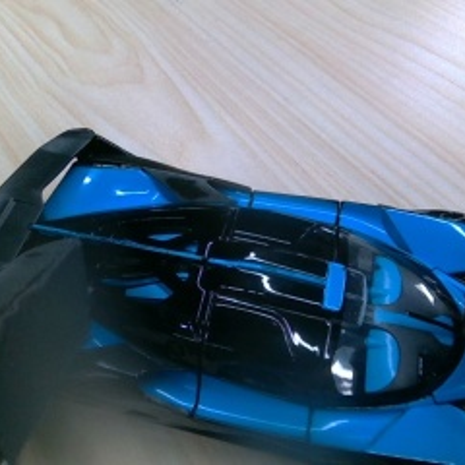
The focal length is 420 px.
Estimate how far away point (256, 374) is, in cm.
8.7
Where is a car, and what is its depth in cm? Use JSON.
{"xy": [285, 297], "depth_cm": 8.9}
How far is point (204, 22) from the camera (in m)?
0.208
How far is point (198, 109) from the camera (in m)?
0.173
